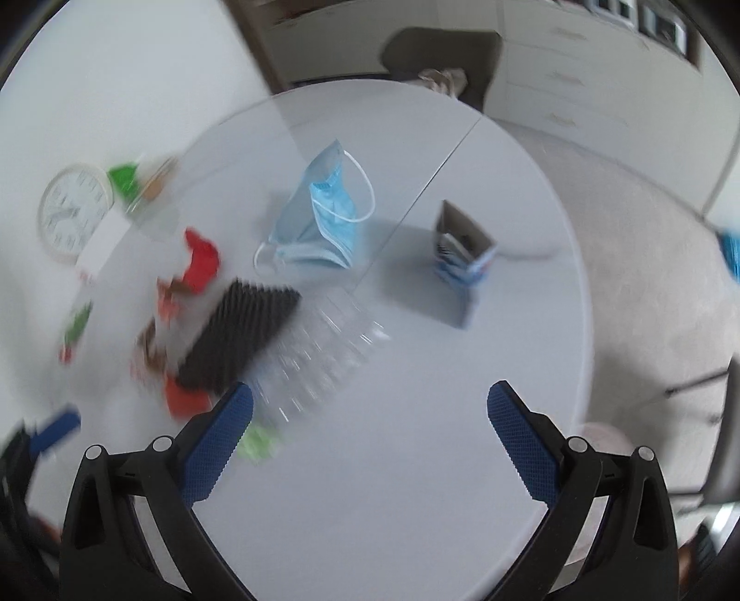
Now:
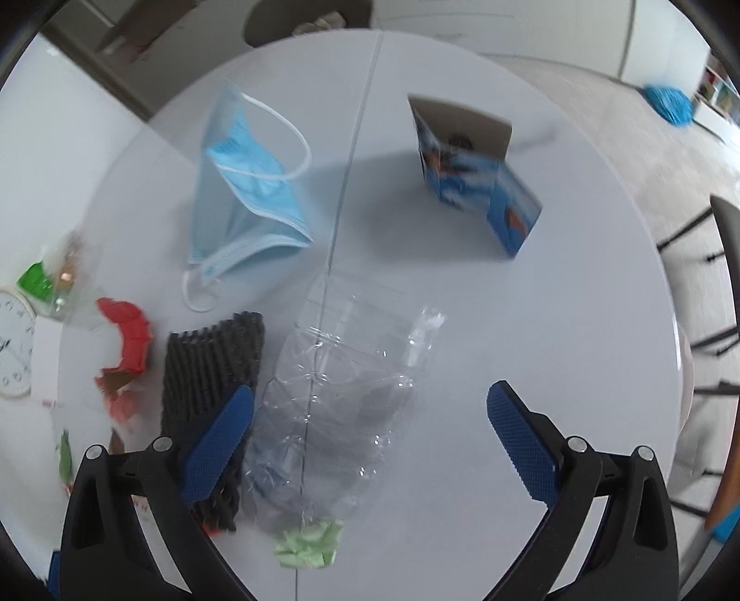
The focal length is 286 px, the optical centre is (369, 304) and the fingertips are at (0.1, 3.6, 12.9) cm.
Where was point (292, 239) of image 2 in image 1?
[339, 259]
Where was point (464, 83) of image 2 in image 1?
[512, 192]
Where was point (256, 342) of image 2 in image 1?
[290, 310]
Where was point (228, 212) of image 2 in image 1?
[306, 223]
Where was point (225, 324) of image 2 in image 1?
[277, 291]
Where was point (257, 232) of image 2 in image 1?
[319, 245]
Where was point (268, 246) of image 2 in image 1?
[322, 257]
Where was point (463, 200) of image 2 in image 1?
[450, 281]
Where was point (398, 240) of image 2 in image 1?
[400, 288]
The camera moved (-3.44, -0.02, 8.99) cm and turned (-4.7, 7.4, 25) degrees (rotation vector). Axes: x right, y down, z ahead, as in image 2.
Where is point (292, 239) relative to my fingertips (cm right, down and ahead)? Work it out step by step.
Match in image 1: (339, 259)
Lens distortion: too large to triangulate
Estimated depth: about 16.9 cm
Right of the camera: about -4.7 cm
Down from the camera: about -4.0 cm
Offset = (right, down, depth) - fingertips = (-4.7, -4.0, 16.9) - (0.1, 3.6, 12.9) = (-4.8, -7.6, 4.0) cm
Would the fingertips close on that exact spot? no
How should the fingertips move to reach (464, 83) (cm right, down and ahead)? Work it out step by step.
Match in image 1: (512, 192)
Lens distortion: too large to triangulate
Estimated depth: about 18.8 cm
Right of the camera: about 8.5 cm
Down from the camera: about -19.8 cm
Offset = (right, down, depth) - fingertips = (8.5, -19.8, 18.8) - (0.1, 3.6, 12.9) = (8.4, -23.4, 5.9) cm
Would the fingertips close on that exact spot? no
